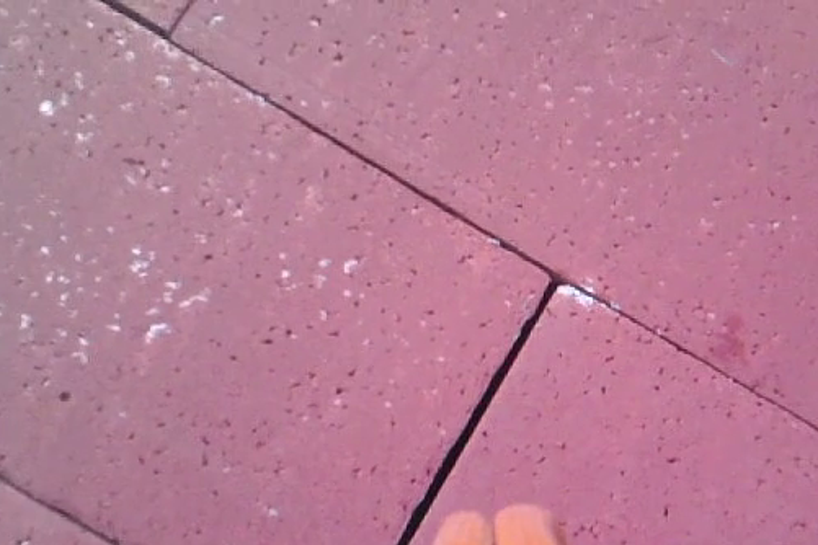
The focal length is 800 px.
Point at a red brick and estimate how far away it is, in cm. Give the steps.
Pixel: (262, 312)
Edge pixels: (59, 506), (282, 118)
Span in the image = √((282 − 59)² + (506 − 118)²) = 448 px
Physical span ≈ 11.8 cm
Distance = focal length × physical span ÷ span in the image = 800 × 11.8 ÷ 448 = 21.1 cm
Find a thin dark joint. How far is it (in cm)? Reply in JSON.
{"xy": [477, 413], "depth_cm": 22.1}
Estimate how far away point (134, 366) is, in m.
0.21
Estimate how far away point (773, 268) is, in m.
0.23
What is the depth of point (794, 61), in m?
0.24
